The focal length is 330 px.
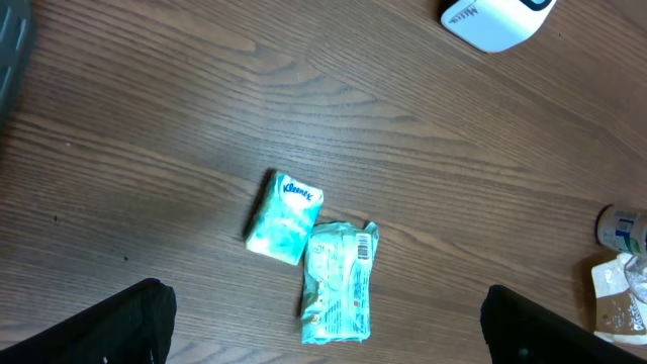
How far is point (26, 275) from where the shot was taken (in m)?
0.262

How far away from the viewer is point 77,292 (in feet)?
0.900

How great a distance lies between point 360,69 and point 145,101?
0.671 feet

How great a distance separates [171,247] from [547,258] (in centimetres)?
48.5

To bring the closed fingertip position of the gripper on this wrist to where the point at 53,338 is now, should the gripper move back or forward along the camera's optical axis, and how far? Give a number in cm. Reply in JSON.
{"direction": "back", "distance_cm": 3.4}

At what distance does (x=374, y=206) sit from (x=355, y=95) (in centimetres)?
12.0

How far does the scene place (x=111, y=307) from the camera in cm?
7.3

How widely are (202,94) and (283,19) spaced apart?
0.341 ft

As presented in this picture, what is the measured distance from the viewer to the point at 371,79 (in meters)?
0.344

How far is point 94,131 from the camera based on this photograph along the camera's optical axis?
0.875ft

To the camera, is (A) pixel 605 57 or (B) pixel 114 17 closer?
(B) pixel 114 17

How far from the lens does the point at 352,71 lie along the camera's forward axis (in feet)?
1.100

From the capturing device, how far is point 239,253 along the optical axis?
316mm

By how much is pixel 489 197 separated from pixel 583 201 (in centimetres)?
18.0

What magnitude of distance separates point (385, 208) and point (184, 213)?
206 mm

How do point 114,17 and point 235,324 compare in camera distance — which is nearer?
point 114,17

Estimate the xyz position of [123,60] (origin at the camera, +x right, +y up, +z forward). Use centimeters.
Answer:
(-16.5, 10.0, 26.8)

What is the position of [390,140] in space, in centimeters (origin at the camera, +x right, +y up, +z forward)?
(7.2, 4.6, 35.8)

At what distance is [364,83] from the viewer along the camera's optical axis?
1.120 ft

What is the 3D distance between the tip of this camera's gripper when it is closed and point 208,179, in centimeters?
23.2

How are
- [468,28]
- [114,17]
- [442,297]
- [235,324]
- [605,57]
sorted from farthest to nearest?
[605,57], [442,297], [468,28], [235,324], [114,17]

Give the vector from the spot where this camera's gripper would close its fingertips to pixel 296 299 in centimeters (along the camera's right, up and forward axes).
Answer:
(-2.8, -8.9, 24.5)

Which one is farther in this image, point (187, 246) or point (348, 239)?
point (348, 239)

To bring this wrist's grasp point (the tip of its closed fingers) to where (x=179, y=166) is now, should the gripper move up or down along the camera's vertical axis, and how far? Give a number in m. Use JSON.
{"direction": "up", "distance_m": 0.047}

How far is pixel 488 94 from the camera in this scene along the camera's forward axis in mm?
397

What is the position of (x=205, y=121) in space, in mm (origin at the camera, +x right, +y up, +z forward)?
(-106, 54, 294)

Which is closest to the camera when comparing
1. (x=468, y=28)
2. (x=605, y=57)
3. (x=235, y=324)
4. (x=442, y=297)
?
(x=235, y=324)
